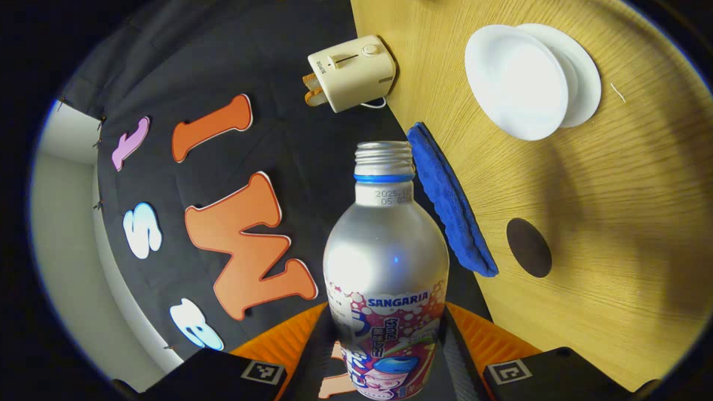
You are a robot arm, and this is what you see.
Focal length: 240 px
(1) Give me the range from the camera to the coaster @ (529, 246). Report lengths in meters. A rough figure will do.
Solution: 0.23 m
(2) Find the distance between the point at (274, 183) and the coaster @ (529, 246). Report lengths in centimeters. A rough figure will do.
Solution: 56 cm
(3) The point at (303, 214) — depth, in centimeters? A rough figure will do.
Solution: 56 cm
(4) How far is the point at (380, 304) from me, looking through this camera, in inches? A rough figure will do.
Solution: 3 in
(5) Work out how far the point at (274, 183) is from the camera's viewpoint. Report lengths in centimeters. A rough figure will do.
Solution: 58 cm
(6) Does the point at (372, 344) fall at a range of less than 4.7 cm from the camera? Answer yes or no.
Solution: No
